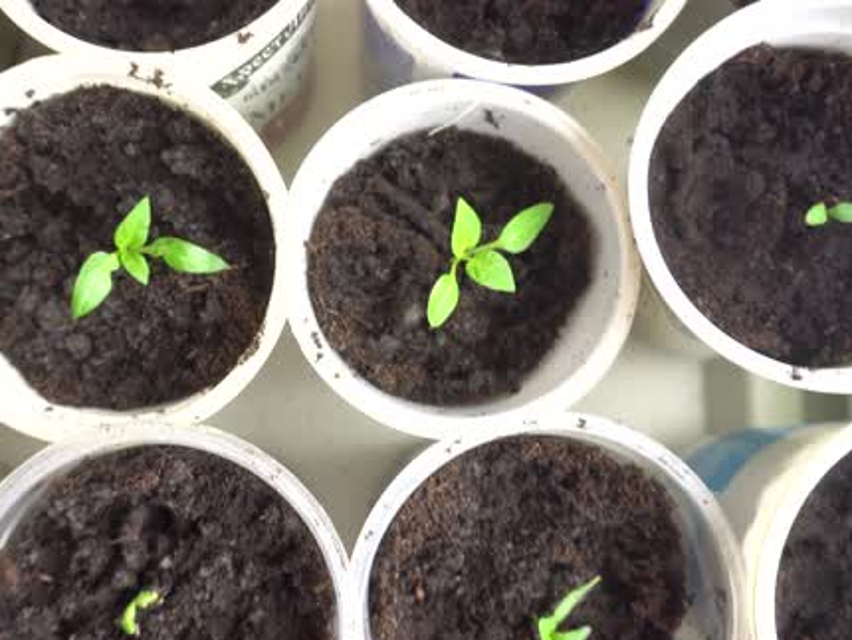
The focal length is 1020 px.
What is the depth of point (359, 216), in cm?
27.3
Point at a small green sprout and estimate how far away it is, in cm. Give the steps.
Pixel: (137, 260)
Opposite edges: (76, 282), (191, 242)
Apparent span = sqrt((191 - 76)^2 + (282 - 242)^2) = 122 px
Actual span ≈ 2.9 cm
Distance = focal length * actual span / apparent span = 1020 * 2.9 / 122 = 24.2 cm
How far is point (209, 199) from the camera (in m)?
0.270
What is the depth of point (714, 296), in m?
0.273
